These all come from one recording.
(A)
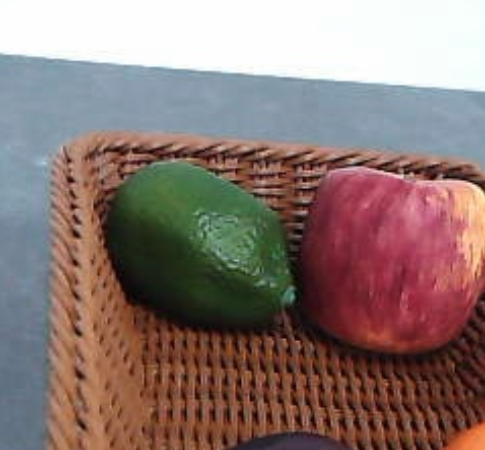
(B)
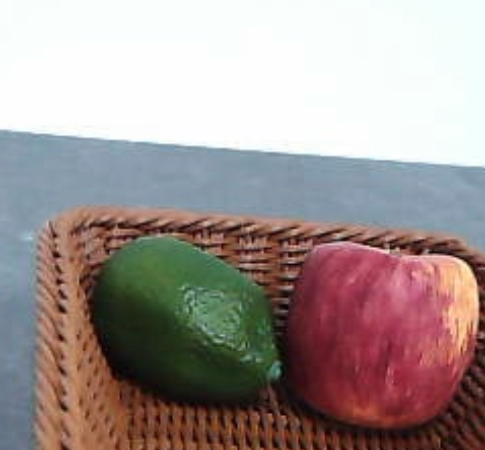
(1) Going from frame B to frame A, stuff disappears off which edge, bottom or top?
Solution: top
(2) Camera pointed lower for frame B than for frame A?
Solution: no
